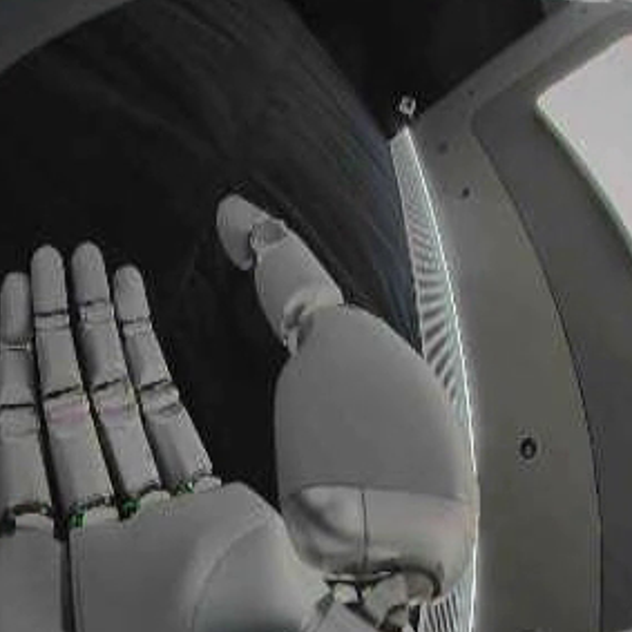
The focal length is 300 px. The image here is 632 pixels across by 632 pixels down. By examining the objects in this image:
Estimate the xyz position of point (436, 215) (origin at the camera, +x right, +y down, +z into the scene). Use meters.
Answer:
(1.003, -0.631, 2.374)

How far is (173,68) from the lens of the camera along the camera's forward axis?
774 millimetres

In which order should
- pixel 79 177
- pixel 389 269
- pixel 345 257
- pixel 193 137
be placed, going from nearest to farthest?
pixel 79 177 < pixel 193 137 < pixel 345 257 < pixel 389 269

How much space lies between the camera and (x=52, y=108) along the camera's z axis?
42.0 centimetres

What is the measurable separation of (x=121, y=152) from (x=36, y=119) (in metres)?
0.212

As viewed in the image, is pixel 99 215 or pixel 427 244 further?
pixel 427 244

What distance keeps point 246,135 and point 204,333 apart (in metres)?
0.666

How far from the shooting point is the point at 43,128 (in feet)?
1.301

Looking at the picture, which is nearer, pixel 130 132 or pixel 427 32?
pixel 130 132

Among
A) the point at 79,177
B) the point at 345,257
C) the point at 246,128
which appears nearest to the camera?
the point at 79,177

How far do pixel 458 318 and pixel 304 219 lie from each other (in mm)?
1263

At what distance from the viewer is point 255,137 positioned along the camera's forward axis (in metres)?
1.038

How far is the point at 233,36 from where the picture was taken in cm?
115.7

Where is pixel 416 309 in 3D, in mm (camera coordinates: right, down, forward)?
(654, -34, 1947)

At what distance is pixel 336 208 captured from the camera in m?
1.433

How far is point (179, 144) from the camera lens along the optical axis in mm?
720

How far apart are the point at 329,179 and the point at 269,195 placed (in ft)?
1.834

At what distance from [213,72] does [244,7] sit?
0.824 meters

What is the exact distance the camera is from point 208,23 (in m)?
1.029

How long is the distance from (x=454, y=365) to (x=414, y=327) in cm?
32.1

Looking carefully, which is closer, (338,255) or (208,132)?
(208,132)

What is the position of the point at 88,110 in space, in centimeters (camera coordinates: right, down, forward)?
(-50.4, -40.2, 49.7)

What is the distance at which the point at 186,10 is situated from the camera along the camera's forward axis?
930mm
